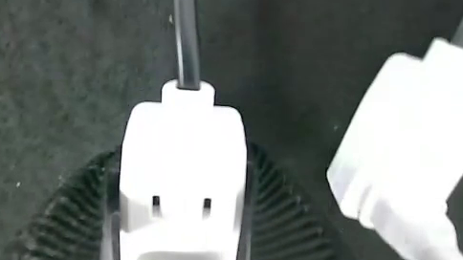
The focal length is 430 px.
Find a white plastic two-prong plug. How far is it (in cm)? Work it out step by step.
Pixel: (183, 159)
Opposite edges: (121, 207), (241, 211)
Span in pixels = sqrt((241 - 121)^2 + (211 - 207)^2) = 120 px
Actual span: about 2.9 cm
Distance = focal length * actual span / span in pixels = 430 * 2.9 / 120 = 10.4 cm
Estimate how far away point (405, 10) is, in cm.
12.6
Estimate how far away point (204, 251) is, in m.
0.108
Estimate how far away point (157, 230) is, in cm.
10.6
